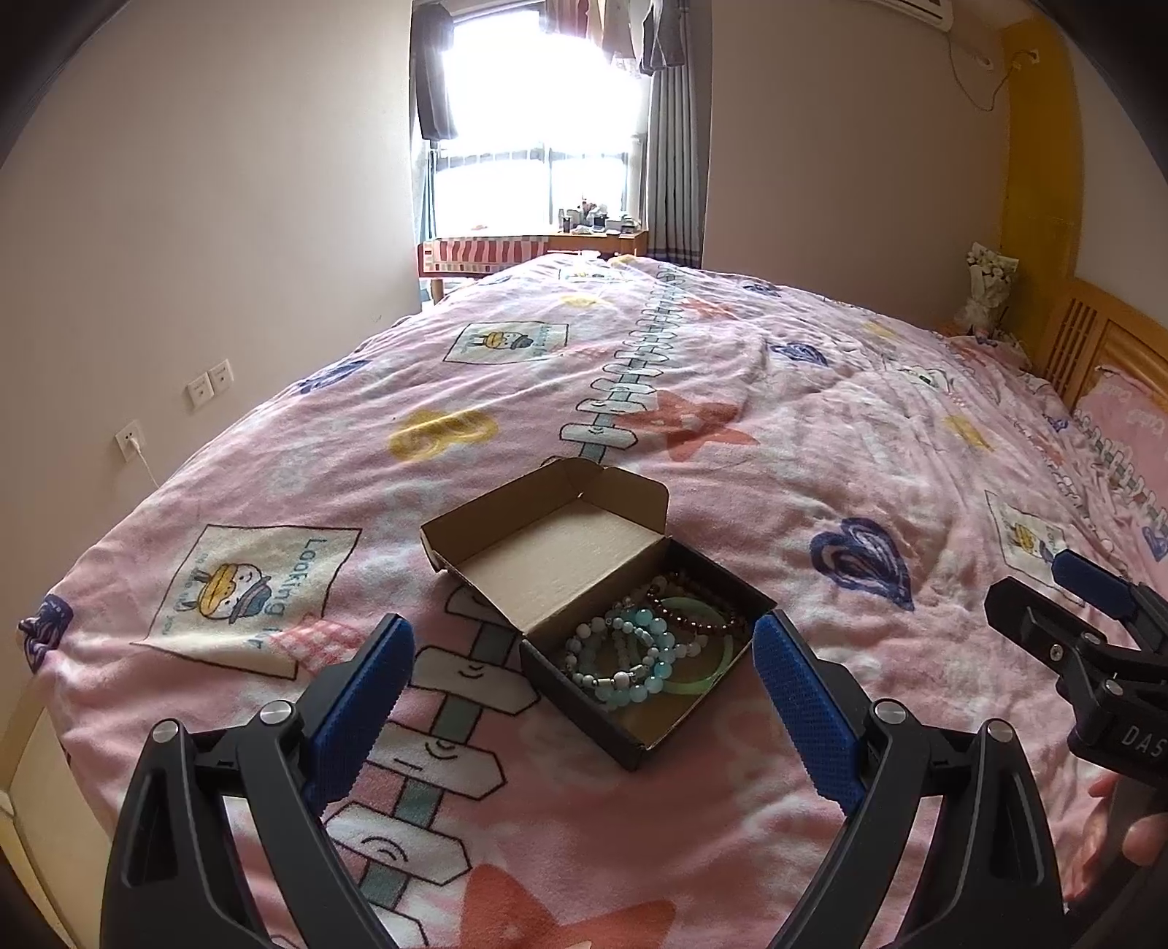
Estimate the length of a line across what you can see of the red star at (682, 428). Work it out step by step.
True span ≈ 16.3 cm
Opposite edges: (622, 416), (757, 443)
Apparent span = √((757 - 622)² + (443 - 416)²) = 138 px
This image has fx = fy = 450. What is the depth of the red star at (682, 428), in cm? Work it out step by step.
Depth = focal length × true span / apparent span = 450 × 16.3 / 138 = 53.2 cm
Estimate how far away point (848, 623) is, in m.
0.31
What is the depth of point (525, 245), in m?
1.90
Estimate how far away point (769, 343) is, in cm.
80.1
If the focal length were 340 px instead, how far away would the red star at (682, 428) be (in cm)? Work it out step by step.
Depth = focal length × true span / apparent span = 340 × 16.3 / 138 = 40.2 cm
